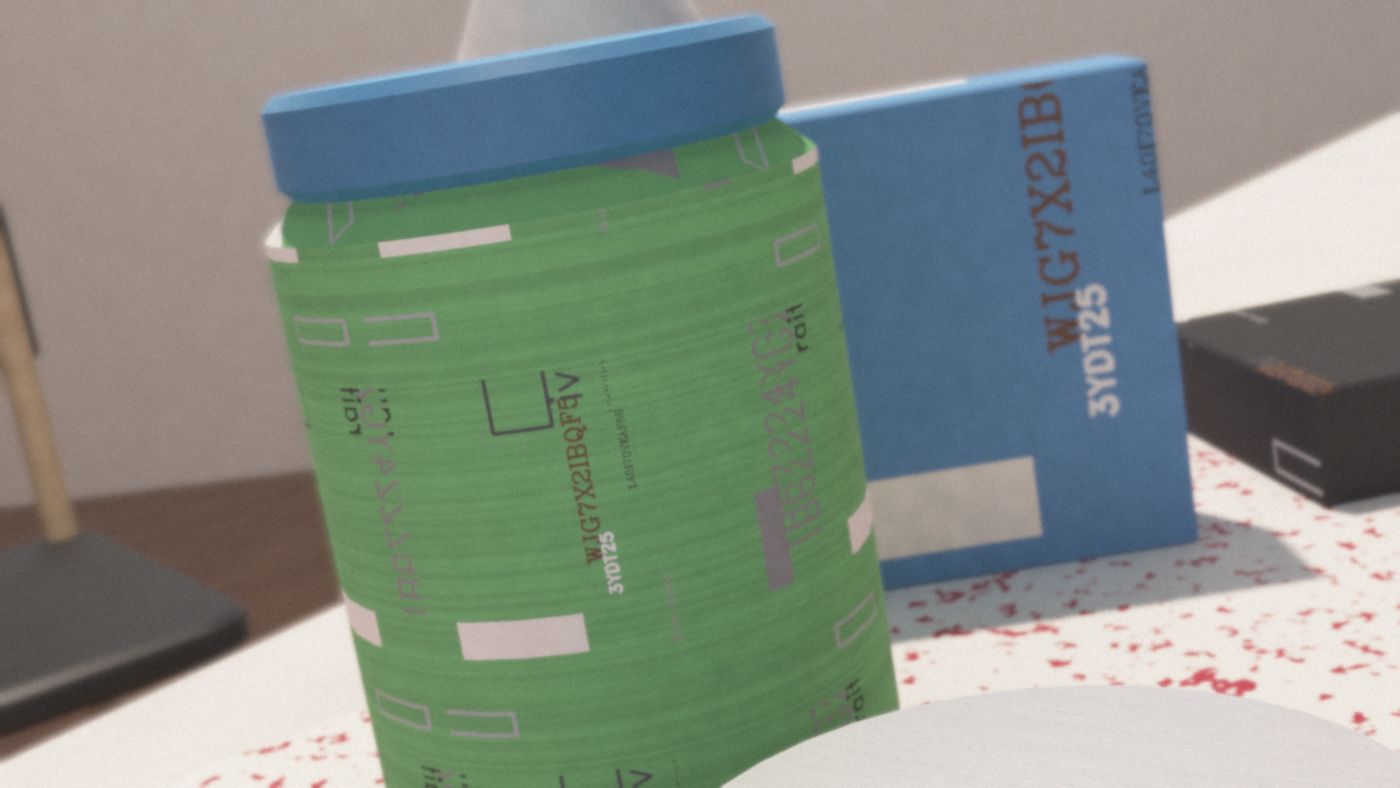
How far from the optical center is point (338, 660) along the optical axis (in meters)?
0.368

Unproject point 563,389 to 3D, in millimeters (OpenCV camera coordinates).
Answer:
(-18, -1, 226)

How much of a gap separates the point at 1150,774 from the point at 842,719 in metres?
0.079

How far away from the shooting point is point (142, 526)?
3516mm

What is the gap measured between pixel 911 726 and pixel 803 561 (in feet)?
0.161

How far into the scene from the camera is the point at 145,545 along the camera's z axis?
11.031 ft

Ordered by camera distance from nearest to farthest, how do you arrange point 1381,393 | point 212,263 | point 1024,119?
1. point 1024,119
2. point 1381,393
3. point 212,263

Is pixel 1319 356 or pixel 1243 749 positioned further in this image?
pixel 1319 356

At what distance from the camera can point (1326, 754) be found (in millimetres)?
175

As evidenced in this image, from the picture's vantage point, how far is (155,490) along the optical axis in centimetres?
381.8

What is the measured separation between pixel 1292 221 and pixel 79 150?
3.384 meters

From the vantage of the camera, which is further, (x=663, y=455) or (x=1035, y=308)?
(x=1035, y=308)

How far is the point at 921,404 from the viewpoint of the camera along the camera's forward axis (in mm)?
336

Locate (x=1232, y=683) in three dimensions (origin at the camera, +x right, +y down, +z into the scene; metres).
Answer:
(0.084, 0.046, 0.277)

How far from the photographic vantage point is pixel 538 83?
0.725 ft

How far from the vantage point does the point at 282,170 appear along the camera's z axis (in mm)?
242

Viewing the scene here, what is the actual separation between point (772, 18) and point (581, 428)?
3242mm
